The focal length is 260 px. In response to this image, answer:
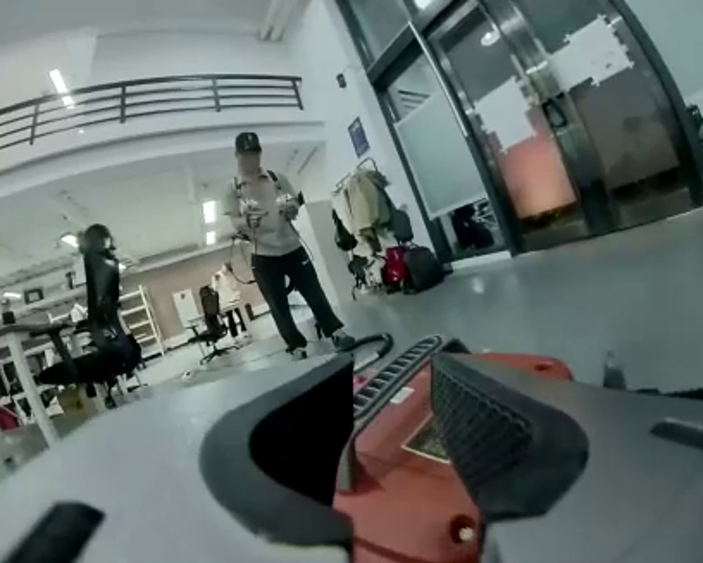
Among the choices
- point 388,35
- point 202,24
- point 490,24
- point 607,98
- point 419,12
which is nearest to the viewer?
point 607,98

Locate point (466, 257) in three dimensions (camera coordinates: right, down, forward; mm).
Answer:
(1274, -242, 2712)

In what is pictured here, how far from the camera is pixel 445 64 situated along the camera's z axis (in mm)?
1921

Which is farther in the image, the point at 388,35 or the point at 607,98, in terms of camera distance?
the point at 388,35

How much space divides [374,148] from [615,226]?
2.626 metres

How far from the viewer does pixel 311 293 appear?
1.851m

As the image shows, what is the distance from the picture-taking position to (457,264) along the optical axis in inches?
110.80

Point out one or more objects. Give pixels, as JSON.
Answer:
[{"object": "red vacuum cleaner", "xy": [421, 513]}]

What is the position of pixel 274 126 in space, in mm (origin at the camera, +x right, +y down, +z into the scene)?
(-1152, -2122, 3225)

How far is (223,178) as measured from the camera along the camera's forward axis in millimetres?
4203

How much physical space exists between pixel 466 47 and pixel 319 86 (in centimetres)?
238.0

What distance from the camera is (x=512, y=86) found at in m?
1.539

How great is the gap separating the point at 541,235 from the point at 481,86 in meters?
1.521

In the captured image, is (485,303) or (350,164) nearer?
(485,303)

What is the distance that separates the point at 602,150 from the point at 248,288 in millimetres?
8383

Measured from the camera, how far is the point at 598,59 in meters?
0.904

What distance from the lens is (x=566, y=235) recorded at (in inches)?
68.72

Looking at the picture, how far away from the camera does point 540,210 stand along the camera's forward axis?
1852 mm
